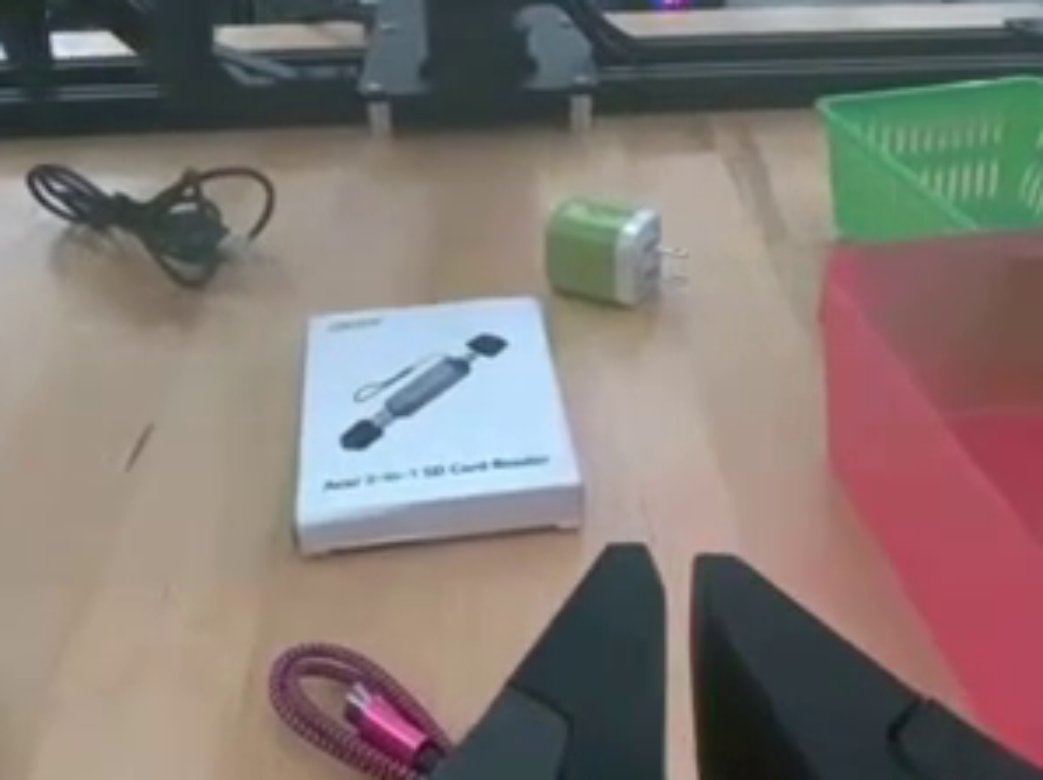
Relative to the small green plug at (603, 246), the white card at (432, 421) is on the left in the image.
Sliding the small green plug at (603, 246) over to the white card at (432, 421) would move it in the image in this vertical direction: down.
